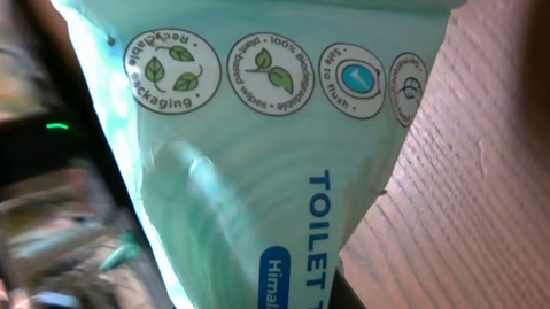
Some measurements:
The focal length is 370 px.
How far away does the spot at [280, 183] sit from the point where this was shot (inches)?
About 2.5 in.
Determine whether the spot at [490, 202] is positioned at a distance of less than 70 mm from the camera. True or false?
False.
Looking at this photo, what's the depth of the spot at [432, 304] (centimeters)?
About 17.6 cm.
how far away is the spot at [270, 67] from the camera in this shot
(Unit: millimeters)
About 69 mm.
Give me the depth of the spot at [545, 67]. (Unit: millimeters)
About 123 mm.
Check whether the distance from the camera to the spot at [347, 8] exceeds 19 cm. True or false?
False.
